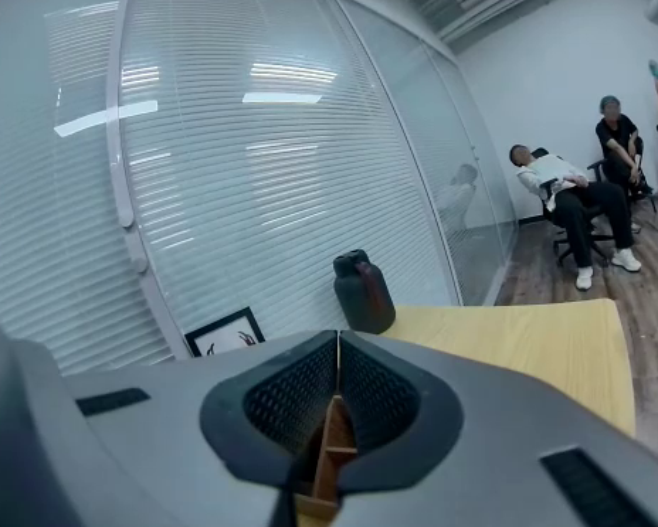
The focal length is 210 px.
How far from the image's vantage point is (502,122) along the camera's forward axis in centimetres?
163.8

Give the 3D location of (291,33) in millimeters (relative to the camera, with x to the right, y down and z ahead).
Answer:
(-171, -901, 555)

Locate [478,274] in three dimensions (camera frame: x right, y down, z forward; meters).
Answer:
(0.950, 0.096, 1.201)

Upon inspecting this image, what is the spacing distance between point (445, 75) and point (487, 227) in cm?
145.0

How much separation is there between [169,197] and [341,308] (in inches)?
21.11

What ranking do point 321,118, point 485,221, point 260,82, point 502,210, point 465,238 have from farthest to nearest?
1. point 502,210
2. point 485,221
3. point 465,238
4. point 321,118
5. point 260,82

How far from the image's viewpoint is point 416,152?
88.7 centimetres

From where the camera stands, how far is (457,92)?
4.574ft

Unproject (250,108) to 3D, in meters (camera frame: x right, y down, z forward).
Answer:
(-0.236, -0.437, 0.500)

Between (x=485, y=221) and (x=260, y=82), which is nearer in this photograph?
(x=260, y=82)

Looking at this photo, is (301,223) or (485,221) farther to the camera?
(485,221)

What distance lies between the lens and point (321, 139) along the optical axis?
0.62 meters

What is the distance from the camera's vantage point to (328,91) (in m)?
0.64

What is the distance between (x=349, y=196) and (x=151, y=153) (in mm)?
573

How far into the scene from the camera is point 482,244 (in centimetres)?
126.5

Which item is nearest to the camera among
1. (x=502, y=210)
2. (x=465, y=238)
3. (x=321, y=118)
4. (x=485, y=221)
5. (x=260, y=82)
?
(x=260, y=82)

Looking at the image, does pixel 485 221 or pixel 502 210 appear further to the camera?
pixel 502 210

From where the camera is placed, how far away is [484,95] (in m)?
1.63

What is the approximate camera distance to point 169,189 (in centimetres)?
40.9

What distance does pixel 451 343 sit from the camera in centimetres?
38.5

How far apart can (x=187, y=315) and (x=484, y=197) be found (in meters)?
1.88

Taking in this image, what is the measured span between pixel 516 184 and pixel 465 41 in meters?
1.89

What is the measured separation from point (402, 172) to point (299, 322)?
0.71 meters
